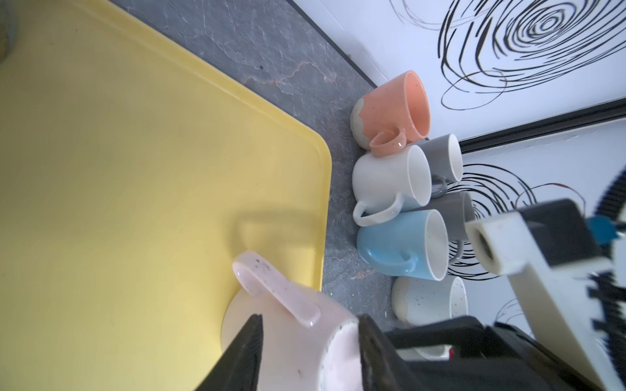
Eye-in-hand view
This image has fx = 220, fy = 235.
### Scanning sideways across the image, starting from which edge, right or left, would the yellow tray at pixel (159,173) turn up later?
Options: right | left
right

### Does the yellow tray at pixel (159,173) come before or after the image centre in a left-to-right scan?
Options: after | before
before

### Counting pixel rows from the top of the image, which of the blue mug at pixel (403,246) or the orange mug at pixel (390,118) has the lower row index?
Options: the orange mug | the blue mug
the orange mug

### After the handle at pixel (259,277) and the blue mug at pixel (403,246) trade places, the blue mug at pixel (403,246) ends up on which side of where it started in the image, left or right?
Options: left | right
left

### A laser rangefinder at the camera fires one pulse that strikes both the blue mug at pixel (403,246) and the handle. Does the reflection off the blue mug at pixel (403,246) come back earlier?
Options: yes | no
no

